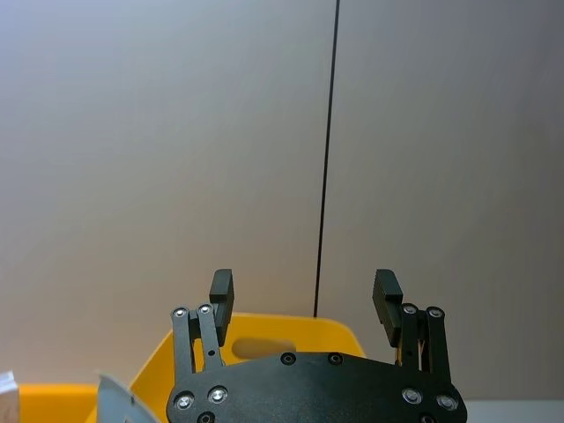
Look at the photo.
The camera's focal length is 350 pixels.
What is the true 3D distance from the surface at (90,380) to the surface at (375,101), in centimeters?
They're about 49.4 cm apart.

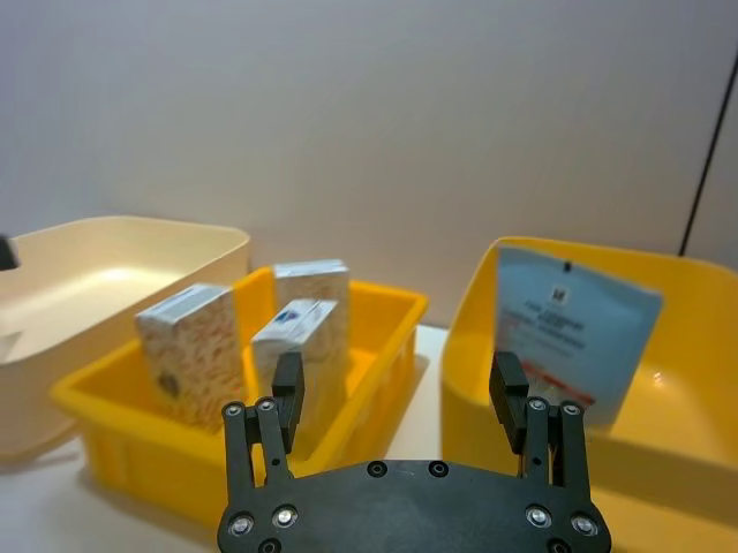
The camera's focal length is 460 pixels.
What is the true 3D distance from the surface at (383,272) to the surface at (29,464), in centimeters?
They're about 35.5 cm apart.

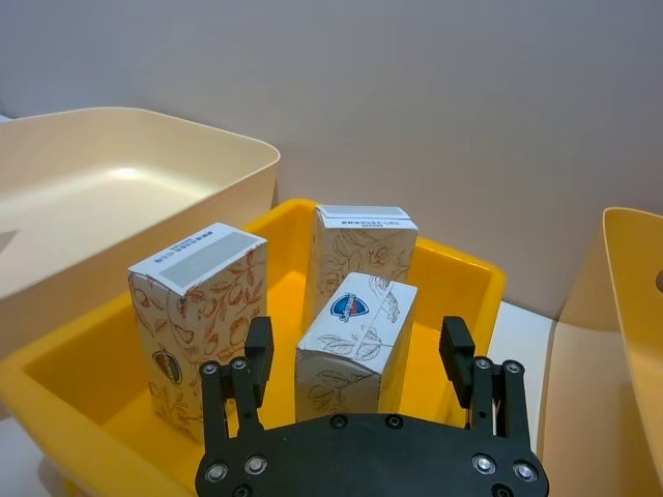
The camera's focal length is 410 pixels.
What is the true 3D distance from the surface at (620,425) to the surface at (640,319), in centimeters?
They're about 23.6 cm apart.

